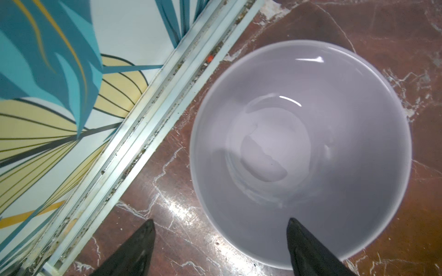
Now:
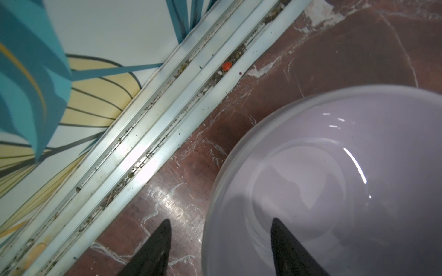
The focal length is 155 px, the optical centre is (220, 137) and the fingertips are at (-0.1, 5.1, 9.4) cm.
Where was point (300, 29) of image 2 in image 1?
[258, 23]
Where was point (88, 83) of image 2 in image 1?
[113, 76]
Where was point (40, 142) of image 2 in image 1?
[81, 120]
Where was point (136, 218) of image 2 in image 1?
[149, 179]
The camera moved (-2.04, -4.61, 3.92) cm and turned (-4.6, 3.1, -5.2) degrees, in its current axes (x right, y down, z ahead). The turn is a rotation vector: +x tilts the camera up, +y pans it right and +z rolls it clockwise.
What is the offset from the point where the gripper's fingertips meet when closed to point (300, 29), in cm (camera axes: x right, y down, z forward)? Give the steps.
Match in image 1: (258, 23)
Lens distortion: small
Without the rotation = (258, 23) rotated by (4.6, -3.1, 5.2) degrees = (263, 8)
Disparity in x = 263 - 300 = -37 px
Pixels from centre = 263 - 220 = 43 px
Depth = (focal length * move right - pixels from centre * move ahead) / disparity = (155 * (-2.04) - 43 * 3.92) / (-37) = (-316.2 - 168.56) / (-37) = -484.76 / (-37) = 13.1 cm
Right of the camera: about 6.7 cm
Down from the camera: about -8.5 cm
From the fingertips = (right, down, depth) - fingertips = (6.7, -8.5, 13.1) - (-0.1, 5.1, 9.4) = (6.8, -13.6, 3.7) cm
Between the fingers? no
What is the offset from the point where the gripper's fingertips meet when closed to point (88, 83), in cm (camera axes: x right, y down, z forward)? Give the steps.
Match in image 1: (113, 76)
Lens distortion: small, but non-square pixels can throw off triangulation
Estimated depth: about 11.2 cm
Right of the camera: about -9.6 cm
Down from the camera: about -3.7 cm
From the fingertips = (right, down, depth) - fingertips = (-9.6, -3.7, 11.2) - (-0.1, 5.1, 9.4) = (-9.5, -8.8, 1.8) cm
Between the fingers? no
